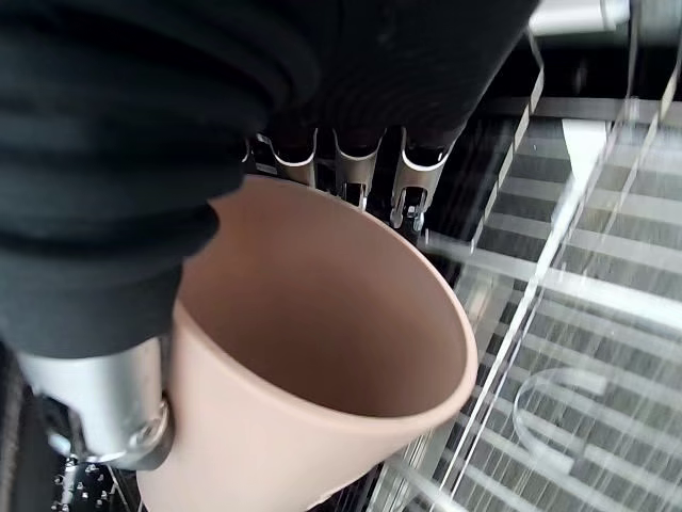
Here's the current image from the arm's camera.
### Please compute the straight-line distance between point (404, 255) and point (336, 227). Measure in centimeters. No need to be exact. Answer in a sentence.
Taking depth into account, point (404, 255) and point (336, 227) are 3 centimeters apart.

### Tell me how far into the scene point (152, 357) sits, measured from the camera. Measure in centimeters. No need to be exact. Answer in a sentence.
From where the picture was taken, point (152, 357) is about 6 centimeters away.

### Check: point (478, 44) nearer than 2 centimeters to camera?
no

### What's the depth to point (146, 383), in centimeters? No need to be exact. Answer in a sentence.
The picture puts point (146, 383) at a depth of 7 centimeters.

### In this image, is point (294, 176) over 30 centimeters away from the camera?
no

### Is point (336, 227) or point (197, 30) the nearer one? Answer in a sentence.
From the camera's viewpoint, the closer of point (336, 227) and point (197, 30) is point (197, 30).

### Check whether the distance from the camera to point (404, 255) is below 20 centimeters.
yes

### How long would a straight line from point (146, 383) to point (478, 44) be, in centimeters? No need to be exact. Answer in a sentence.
Point (478, 44) lies at a distance from point (146, 383) of about 9 centimeters.

